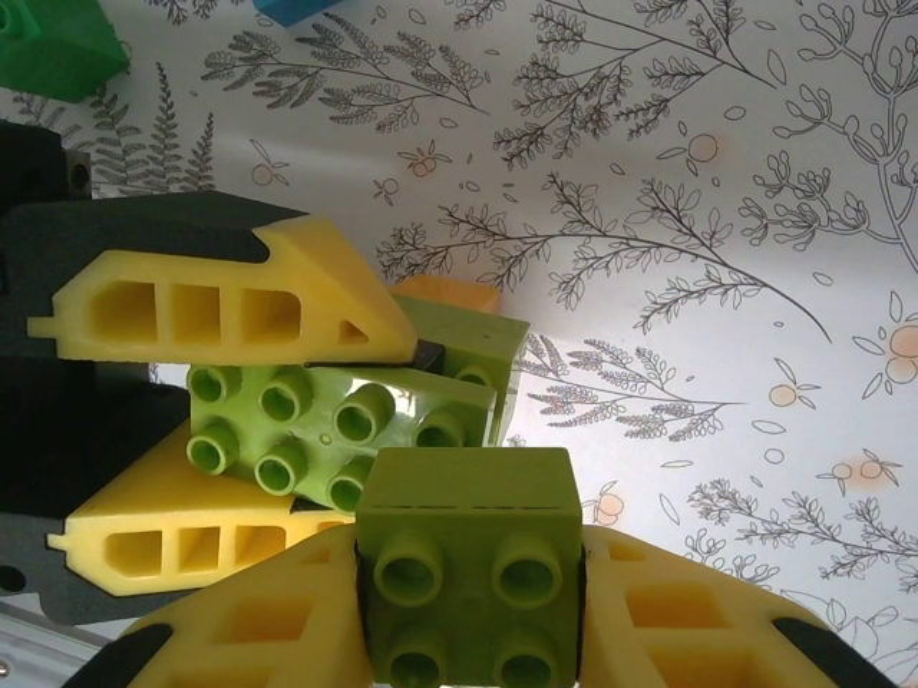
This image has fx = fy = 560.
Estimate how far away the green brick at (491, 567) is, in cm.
7.8
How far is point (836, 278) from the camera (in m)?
0.18
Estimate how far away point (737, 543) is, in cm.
20.9
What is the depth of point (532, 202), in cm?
19.8
